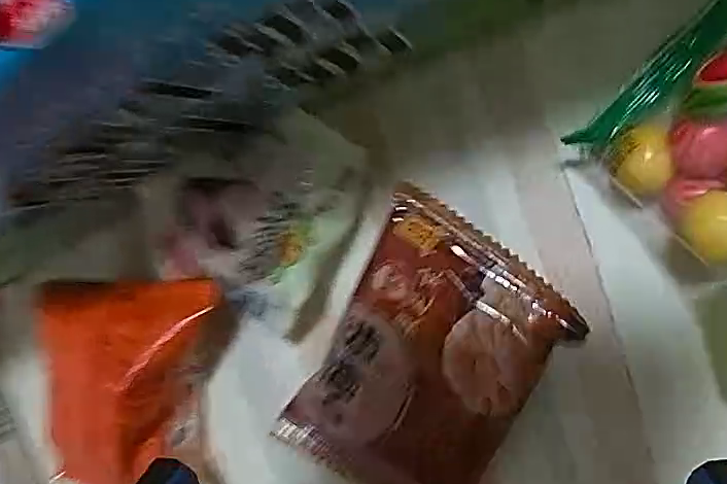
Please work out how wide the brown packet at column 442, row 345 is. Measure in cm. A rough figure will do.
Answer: 5cm.
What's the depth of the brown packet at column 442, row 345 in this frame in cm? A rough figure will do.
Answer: 16cm.
